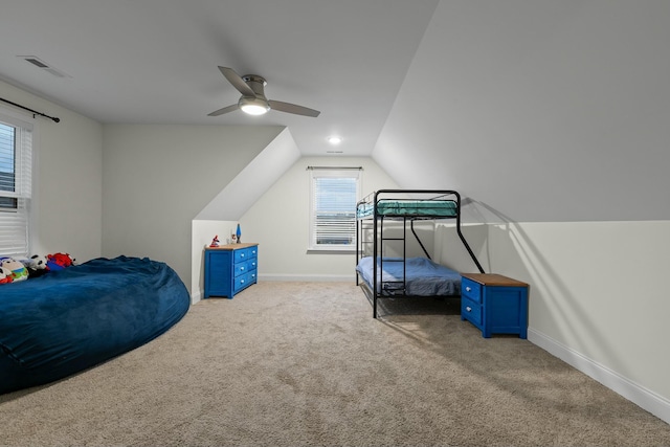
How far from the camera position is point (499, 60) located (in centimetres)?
180

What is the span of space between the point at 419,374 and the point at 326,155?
13.8ft

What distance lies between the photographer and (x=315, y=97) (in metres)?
3.14

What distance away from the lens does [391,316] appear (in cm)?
350

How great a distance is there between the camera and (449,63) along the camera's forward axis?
2.13 m

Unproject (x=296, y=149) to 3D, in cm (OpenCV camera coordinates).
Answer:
(-64, -125, 511)

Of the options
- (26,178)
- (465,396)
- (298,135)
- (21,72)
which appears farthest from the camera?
(298,135)

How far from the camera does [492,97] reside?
2062 millimetres

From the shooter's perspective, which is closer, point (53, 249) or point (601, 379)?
point (601, 379)

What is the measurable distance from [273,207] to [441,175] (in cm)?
312

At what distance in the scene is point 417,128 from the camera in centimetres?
328

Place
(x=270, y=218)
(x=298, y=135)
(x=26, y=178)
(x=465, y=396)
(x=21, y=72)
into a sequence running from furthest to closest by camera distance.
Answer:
1. (x=270, y=218)
2. (x=298, y=135)
3. (x=26, y=178)
4. (x=21, y=72)
5. (x=465, y=396)

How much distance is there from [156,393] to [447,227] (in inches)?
167

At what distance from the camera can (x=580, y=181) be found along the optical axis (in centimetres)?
189

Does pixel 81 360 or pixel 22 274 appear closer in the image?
pixel 81 360

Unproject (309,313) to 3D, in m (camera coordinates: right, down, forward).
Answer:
(-0.30, 1.07, 3.60)

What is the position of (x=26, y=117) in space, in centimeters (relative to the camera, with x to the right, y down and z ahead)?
(-313, -107, 309)

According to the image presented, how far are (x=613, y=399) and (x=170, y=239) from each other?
456cm

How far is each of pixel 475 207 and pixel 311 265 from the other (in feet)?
10.2

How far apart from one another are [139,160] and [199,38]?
2.58 metres

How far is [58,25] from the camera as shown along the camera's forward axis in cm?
203

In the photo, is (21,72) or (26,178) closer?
(21,72)

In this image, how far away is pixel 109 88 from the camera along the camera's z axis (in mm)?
2988
